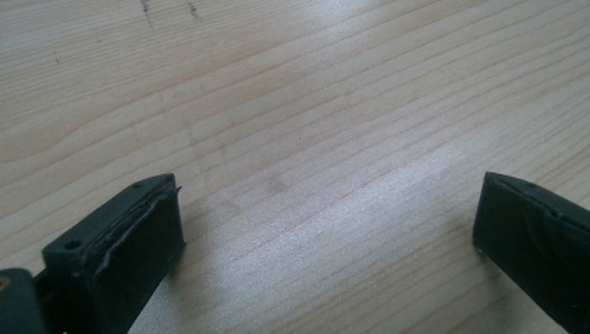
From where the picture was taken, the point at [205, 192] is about 11 cm away.
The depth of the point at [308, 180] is 11 cm.
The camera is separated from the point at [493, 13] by 15 cm.
